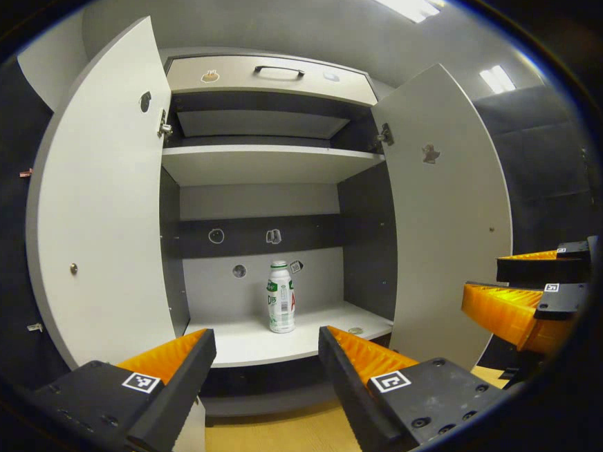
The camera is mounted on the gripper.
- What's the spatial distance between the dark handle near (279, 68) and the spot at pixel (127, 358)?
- It's about 64.7 cm.
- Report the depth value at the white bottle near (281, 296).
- Maybe 48.5 cm.
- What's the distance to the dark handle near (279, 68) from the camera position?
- That's 39.8 cm.
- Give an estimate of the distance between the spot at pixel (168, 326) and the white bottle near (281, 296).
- Estimated: 27.0 cm.
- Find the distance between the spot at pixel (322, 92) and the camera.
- Looks like 42.6 cm.
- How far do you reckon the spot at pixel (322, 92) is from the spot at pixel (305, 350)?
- Around 63.8 cm, point to point.
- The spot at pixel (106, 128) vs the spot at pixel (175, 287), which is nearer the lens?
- Should be the spot at pixel (106, 128).
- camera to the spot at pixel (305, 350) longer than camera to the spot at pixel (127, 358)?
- yes
